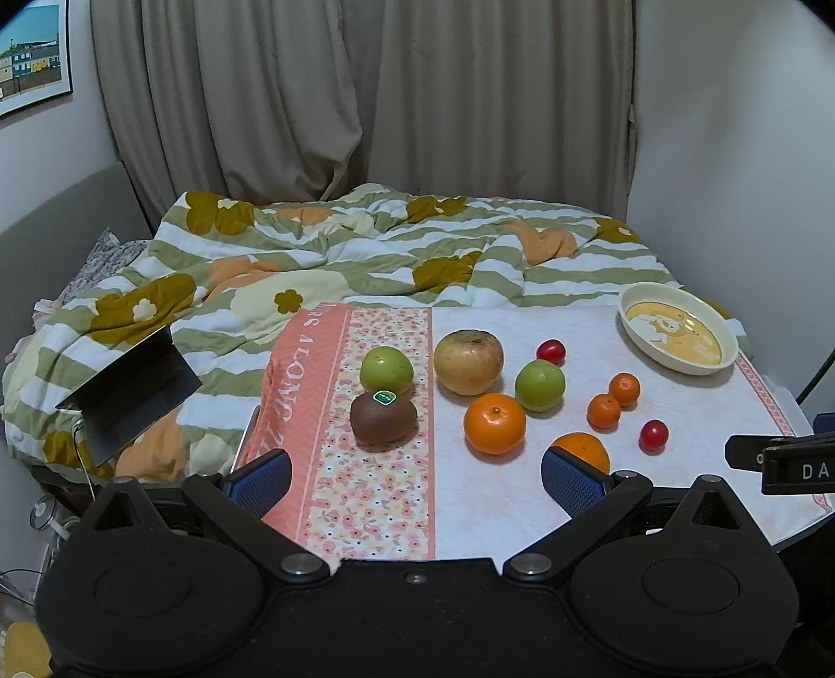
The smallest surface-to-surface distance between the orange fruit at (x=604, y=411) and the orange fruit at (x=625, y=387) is 20 mm.
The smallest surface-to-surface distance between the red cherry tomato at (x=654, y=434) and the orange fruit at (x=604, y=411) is 28 mm.
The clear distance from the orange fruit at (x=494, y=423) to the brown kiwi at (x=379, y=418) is 47 mm.
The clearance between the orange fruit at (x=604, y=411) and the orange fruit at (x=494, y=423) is 80 mm.
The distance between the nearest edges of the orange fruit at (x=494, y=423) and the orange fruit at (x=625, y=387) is 121 mm.
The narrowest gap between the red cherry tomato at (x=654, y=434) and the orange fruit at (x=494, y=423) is 128 mm.
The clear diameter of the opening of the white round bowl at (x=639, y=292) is 188 mm.
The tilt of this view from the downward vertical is 51°.
